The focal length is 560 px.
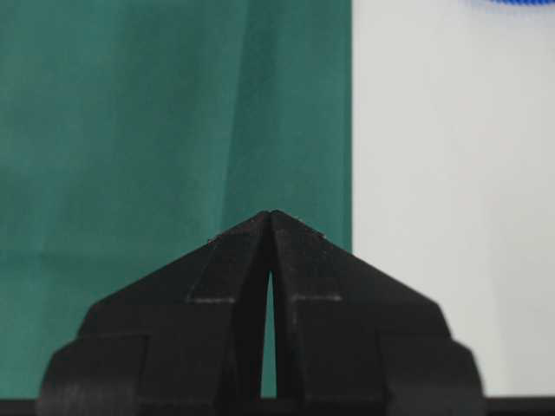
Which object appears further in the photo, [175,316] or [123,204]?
[123,204]

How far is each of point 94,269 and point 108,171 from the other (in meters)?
0.057

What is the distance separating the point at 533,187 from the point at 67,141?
26.1 cm

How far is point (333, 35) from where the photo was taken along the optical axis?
14.40 inches

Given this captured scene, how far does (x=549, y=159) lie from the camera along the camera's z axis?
0.314m

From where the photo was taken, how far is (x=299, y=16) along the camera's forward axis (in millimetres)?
365

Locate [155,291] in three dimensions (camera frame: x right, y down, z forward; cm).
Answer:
(-1.9, 1.2, 8.9)

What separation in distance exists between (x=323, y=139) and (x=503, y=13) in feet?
0.498

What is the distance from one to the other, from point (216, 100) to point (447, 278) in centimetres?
16.5

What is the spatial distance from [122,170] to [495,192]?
0.207 meters

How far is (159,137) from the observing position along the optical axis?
321mm

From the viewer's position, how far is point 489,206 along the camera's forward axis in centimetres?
30.9

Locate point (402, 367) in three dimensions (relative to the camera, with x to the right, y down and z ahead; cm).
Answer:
(1.6, 1.9, 7.0)

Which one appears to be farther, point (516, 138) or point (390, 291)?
point (516, 138)

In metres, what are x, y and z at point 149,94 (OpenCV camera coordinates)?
(-0.073, -0.072, 0.332)

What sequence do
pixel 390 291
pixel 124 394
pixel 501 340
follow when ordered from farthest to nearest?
pixel 501 340
pixel 390 291
pixel 124 394

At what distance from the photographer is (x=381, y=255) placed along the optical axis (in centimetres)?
31.1

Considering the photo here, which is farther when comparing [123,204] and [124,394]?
[123,204]

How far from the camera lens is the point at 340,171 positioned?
0.327m

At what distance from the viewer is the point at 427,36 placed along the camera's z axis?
0.369m

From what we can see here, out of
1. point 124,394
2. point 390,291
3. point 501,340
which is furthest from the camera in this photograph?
point 501,340

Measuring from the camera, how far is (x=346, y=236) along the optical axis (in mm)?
314

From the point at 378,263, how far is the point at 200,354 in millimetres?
248
